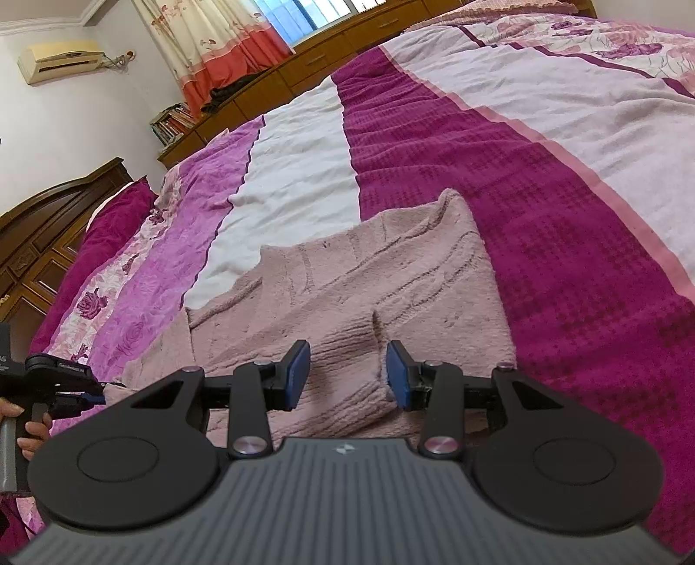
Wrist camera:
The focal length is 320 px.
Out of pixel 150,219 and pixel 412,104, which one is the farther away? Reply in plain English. Comparing pixel 150,219 with pixel 412,104, the object at greater depth is pixel 150,219.
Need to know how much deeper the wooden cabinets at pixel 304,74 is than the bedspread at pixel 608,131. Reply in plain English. The extra depth of the wooden cabinets at pixel 304,74 over the bedspread at pixel 608,131 is 179.8 cm.
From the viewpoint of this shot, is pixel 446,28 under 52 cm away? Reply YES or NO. NO
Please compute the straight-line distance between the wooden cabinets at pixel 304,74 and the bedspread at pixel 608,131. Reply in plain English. The real-world distance between the wooden cabinets at pixel 304,74 and the bedspread at pixel 608,131 is approximately 226.6 cm.
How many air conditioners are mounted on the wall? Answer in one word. One
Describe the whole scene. A gripper with two blue-tipped fingers is in front of a crumpled, pale pink cloth lying on a bed. The bed has a purple, white and pink cover with flowers on it. Behind it are a dark carved wooden headboard, a row of wooden drawers, a curtained window and a wall-mounted air conditioner.
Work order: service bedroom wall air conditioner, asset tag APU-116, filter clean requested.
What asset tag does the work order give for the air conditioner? APU-116
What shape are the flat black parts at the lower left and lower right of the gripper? Round, like discs
